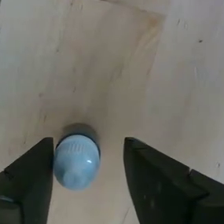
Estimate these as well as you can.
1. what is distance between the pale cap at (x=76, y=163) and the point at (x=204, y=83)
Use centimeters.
Approximately 7.3 centimeters.
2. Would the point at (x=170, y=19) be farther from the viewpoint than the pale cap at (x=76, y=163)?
Yes.
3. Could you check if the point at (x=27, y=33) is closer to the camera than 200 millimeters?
Yes.
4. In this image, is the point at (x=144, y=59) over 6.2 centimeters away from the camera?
Yes.
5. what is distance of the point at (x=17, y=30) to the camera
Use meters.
0.117 meters, roughly.
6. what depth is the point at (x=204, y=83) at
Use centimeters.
It's about 12.6 centimeters away.
